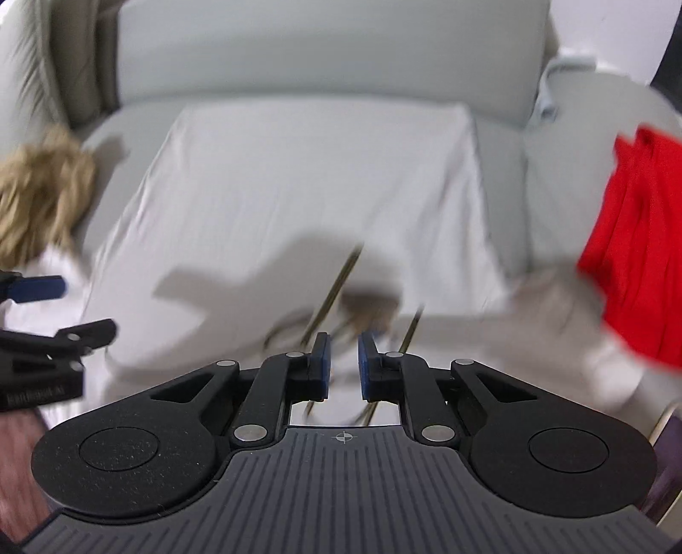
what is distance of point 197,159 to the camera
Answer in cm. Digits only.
34.1

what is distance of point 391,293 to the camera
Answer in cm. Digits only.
23.9

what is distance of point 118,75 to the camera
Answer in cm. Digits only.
45.4

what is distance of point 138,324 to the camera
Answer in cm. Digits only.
22.2

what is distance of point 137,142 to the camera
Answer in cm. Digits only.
38.0

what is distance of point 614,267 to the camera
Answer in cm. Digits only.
19.9

